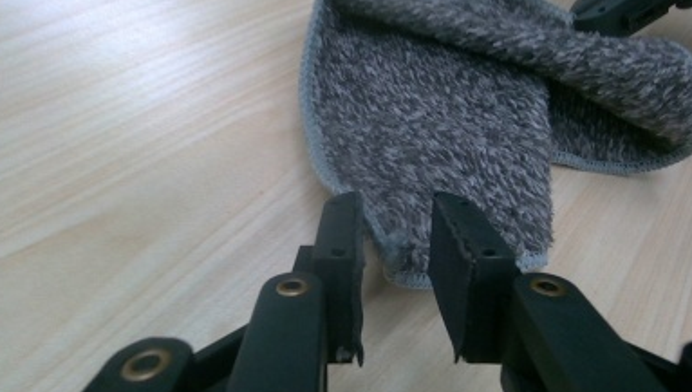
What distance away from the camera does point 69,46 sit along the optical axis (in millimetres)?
182

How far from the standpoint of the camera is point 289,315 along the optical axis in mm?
64

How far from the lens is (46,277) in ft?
0.403

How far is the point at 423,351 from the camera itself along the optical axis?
0.403ft

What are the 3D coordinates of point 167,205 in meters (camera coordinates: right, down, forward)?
(-0.064, 0.003, 0.142)

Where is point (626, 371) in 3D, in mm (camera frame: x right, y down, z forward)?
(37, 23, 50)

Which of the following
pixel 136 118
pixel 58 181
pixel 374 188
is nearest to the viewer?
pixel 374 188

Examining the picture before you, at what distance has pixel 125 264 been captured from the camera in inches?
5.04

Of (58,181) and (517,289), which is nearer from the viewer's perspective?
(517,289)

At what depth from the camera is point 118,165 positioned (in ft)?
0.489

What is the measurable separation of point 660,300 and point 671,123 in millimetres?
72

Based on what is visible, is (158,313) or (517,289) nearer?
(517,289)

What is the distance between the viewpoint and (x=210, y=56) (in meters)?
0.189

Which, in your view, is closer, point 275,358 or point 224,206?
point 275,358

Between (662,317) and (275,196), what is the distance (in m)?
0.149

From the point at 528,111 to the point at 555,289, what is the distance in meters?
0.120

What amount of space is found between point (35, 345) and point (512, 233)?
143mm

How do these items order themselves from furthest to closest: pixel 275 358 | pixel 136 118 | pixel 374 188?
pixel 136 118 > pixel 374 188 > pixel 275 358

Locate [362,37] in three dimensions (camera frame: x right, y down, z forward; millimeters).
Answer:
(8, -73, 181)

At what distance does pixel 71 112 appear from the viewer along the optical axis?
160 mm

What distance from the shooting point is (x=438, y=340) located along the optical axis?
125 millimetres

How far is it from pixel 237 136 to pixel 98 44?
0.087 m

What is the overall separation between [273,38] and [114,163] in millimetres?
100
